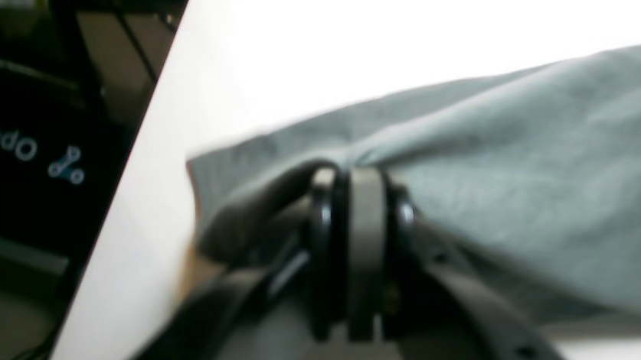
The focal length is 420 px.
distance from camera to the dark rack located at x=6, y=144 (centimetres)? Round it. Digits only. 83
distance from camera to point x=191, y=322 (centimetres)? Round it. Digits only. 7
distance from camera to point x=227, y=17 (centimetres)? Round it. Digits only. 37
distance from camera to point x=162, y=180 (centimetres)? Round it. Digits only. 34
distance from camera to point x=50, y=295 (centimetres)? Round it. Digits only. 107
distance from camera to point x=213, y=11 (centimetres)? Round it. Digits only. 37
